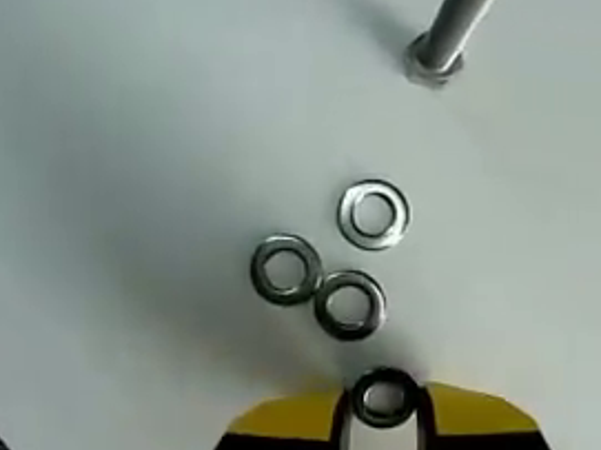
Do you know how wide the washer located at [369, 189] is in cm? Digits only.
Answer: 1.9
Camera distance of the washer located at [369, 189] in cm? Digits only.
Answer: 12.9
